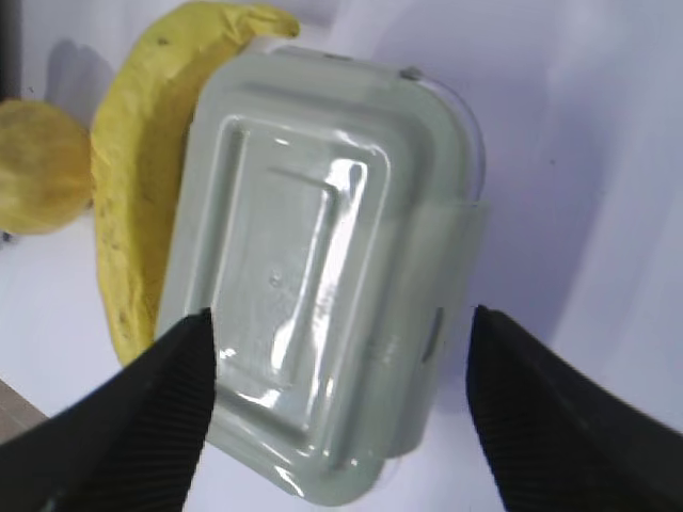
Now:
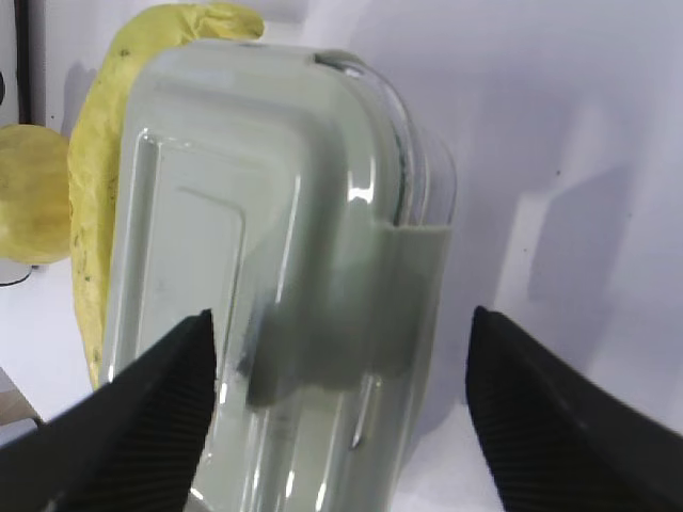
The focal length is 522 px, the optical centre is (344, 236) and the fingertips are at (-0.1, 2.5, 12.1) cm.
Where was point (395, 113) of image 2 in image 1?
[466, 118]
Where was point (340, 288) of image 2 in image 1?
[420, 253]
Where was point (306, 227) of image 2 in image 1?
[397, 205]
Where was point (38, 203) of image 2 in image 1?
[51, 176]
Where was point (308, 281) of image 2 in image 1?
[395, 247]
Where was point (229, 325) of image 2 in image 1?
[317, 279]
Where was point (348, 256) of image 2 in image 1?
[430, 228]
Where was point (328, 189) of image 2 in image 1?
[418, 175]
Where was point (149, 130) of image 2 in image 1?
[239, 119]
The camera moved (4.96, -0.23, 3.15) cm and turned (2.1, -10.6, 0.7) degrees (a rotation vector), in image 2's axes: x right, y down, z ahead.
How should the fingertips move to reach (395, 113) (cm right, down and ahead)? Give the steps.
Same point in image 1: (466, 118)
Lens distortion: small
With the camera's turn undone = (466, 118) rotated by (-2.1, 10.6, -0.7) degrees = (571, 129)
Disparity in x = 571 - 395 = 176 px
Pixels from centre = 571 - 344 = 227 px
Depth = (focal length × move right - pixels from centre × move ahead) / disparity = (522 × 4.96 - 227 × 3.15) / 176 = (2589.12 - 715.05) / 176 = 1874.07 / 176 = 10.6 cm
Right of the camera = (x - centre x) × depth / focal length = (395 - 344) × 10.6 / 522 = 1.0 cm
Down from the camera = (y - centre y) × depth / focal length = (113 - 236) × 10.6 / 522 = -2.5 cm
From the fingertips = (right, down, depth) - fingertips = (1.0, -2.5, 10.6) - (-0.1, 2.5, 12.1) = (1.1, -5.0, -1.5) cm
Would closing now pinch that exact spot? no
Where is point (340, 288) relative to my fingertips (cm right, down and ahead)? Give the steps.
Same point in image 1: (420, 253)
Lens distortion: small
With the camera's turn undone = (420, 253) rotated by (-2.1, 10.6, -0.7) degrees = (523, 272)
Disparity in x = 523 - 340 = 183 px
Pixels from centre = 523 - 344 = 179 px
Depth = (focal length × move right - pixels from centre × move ahead) / disparity = (522 × 4.96 - 179 × 3.15) / 183 = (2589.12 - 563.85) / 183 = 2025.27 / 183 = 11.1 cm
Right of the camera = (x - centre x) × depth / focal length = (340 - 344) × 11.1 / 522 = -0.1 cm
Down from the camera = (y - centre y) × depth / focal length = (288 - 236) × 11.1 / 522 = 1.1 cm
From the fingertips = (right, down, depth) - fingertips = (-0.1, 1.1, 11.1) - (-0.1, 2.5, 12.1) = (0.0, -1.4, -1.0) cm
Would closing now pinch that exact spot? maybe
